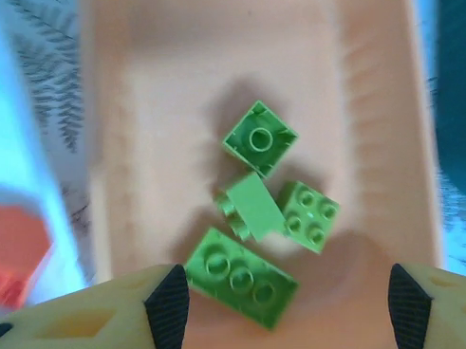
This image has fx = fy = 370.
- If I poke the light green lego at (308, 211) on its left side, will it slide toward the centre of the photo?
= no
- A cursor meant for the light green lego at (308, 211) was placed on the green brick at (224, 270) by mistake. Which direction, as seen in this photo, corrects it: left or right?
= right
